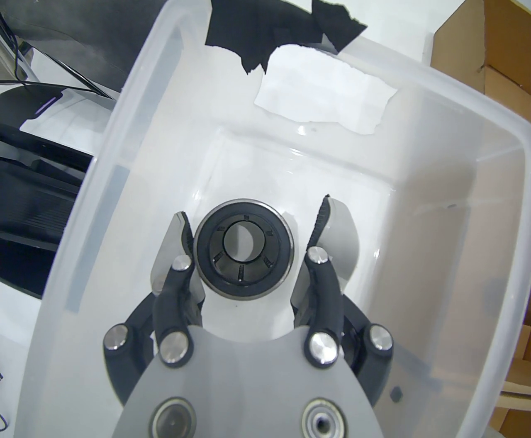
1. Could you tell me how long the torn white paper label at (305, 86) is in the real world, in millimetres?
about 70 millimetres
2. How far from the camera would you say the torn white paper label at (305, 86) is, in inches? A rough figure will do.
about 4 inches
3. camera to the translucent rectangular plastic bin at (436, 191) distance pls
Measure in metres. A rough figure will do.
about 0.14 metres
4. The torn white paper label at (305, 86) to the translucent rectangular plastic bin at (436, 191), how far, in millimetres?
about 122 millimetres
